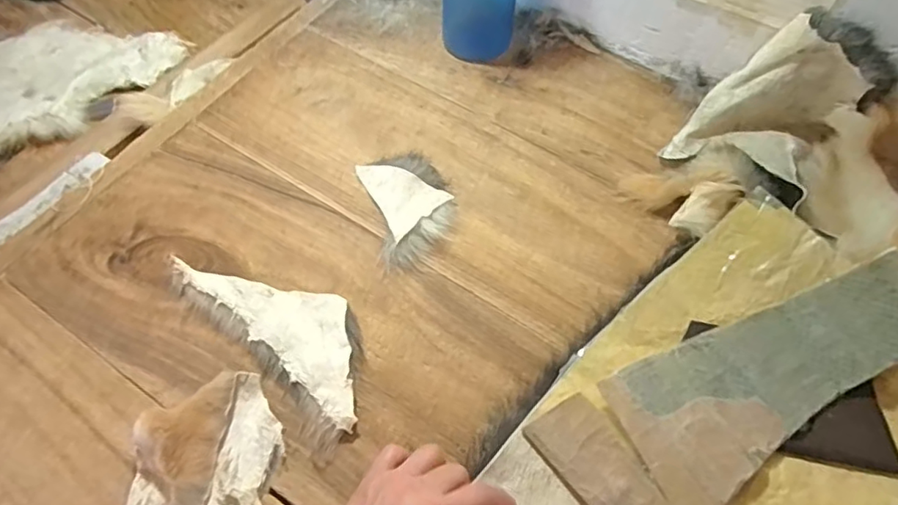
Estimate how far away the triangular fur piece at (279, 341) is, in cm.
49.1
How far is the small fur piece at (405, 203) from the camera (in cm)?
55.3
